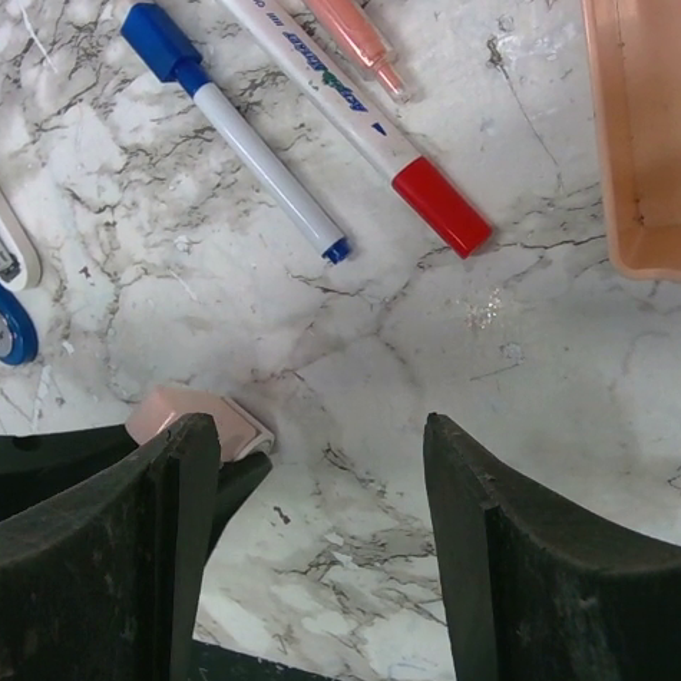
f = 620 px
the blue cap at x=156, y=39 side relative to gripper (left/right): Left.
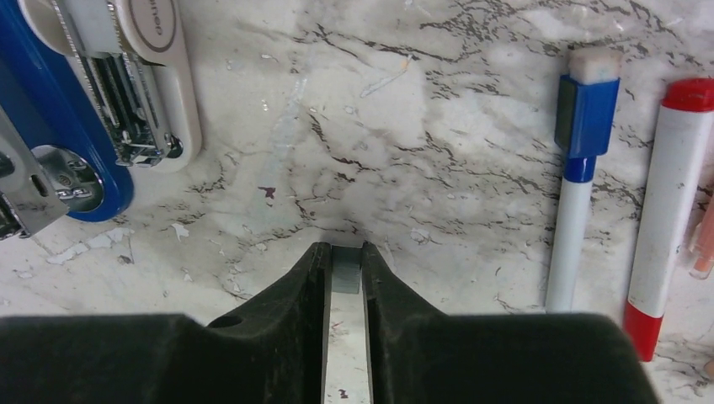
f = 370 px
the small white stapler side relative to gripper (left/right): Left.
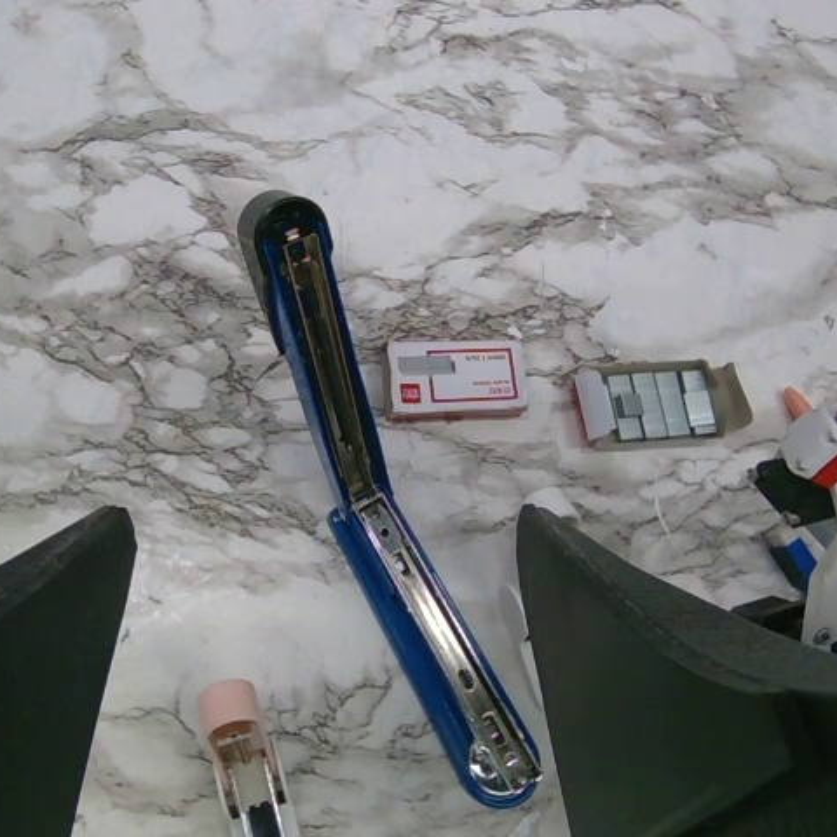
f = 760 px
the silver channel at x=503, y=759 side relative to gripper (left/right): Right.
